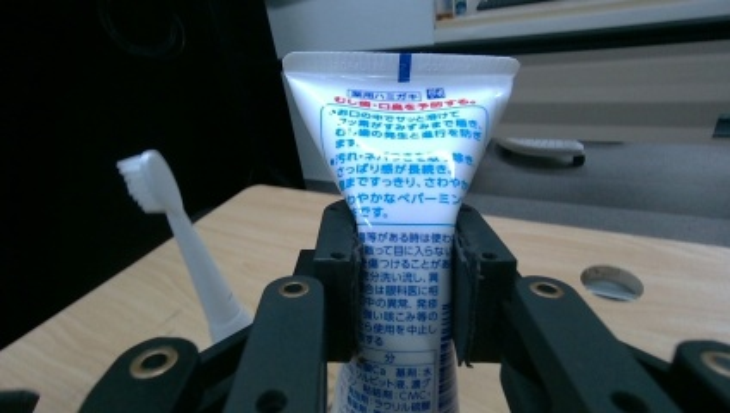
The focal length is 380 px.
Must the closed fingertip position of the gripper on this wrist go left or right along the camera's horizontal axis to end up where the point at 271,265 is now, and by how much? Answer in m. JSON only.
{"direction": "left", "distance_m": 0.122}

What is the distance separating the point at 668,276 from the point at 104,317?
58.2cm

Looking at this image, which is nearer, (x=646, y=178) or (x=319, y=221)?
(x=319, y=221)

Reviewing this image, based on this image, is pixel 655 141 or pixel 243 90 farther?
pixel 243 90

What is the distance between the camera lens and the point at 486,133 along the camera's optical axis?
0.313 ft

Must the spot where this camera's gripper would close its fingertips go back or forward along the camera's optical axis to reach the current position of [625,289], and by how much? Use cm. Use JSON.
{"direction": "forward", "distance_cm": 22.3}

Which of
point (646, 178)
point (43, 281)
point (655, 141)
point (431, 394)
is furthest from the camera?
point (646, 178)

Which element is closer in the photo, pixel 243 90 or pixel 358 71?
pixel 358 71

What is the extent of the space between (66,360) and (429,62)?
18.16 inches

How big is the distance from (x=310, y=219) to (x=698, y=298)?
0.42 meters

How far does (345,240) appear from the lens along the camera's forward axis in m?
0.08

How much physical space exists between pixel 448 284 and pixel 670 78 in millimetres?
1292

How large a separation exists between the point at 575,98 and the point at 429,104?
1273mm

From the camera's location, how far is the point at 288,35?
4.767 ft

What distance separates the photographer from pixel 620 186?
144.0 cm

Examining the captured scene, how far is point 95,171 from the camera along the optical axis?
108.9 cm

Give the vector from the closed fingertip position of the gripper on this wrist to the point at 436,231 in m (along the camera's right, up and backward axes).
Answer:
(0.008, 0.001, 0.025)

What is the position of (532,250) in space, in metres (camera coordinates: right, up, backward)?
(0.181, -0.048, -0.402)

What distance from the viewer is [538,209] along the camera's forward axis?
141.0 centimetres

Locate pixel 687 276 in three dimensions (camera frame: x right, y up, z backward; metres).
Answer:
(0.293, -0.064, -0.336)

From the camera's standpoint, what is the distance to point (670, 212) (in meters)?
1.27

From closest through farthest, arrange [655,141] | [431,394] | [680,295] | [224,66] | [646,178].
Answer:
[431,394]
[680,295]
[655,141]
[224,66]
[646,178]

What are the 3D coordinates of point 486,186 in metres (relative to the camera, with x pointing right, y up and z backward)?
(0.526, 0.084, -1.612)

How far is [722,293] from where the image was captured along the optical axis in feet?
1.03

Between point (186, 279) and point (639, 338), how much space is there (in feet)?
1.52

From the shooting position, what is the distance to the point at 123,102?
112.7 centimetres

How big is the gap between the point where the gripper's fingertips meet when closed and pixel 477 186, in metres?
1.59
